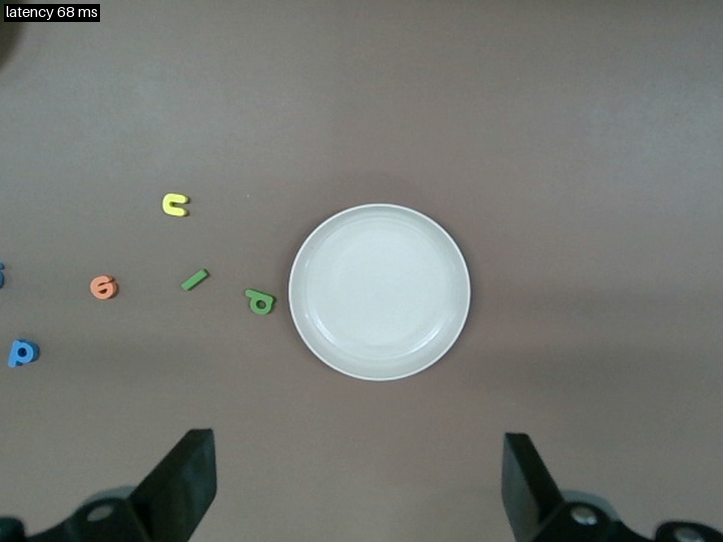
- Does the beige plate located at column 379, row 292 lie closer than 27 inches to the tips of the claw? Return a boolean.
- True
